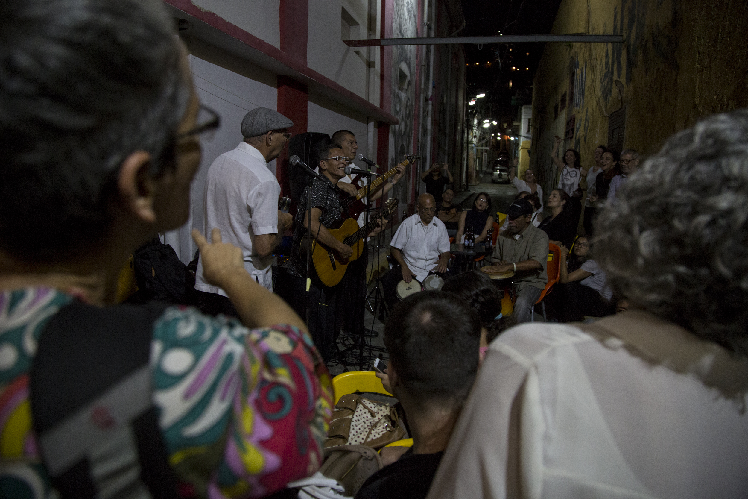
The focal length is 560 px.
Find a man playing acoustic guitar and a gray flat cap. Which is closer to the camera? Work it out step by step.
Man playing acoustic guitar: at (323, 236), depth ~ 409.2 cm
Gray flat cap: at (263, 122), depth ~ 328.8 cm
Comparison: 328.8 < 409.2
Closer: gray flat cap
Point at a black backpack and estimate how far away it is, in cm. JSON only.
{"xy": [162, 275], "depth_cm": 351.0}
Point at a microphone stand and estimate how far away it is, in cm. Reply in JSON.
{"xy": [310, 231], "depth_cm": 354.3}
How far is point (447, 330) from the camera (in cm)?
207.2
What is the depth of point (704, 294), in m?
1.294
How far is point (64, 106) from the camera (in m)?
1.131
